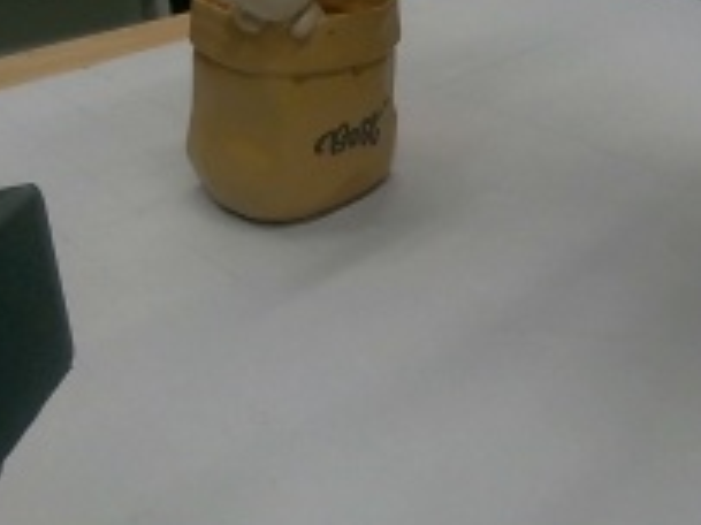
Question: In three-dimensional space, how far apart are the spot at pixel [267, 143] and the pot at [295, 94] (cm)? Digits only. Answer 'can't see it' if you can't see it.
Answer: 2.1

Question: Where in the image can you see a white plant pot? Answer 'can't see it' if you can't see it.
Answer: can't see it

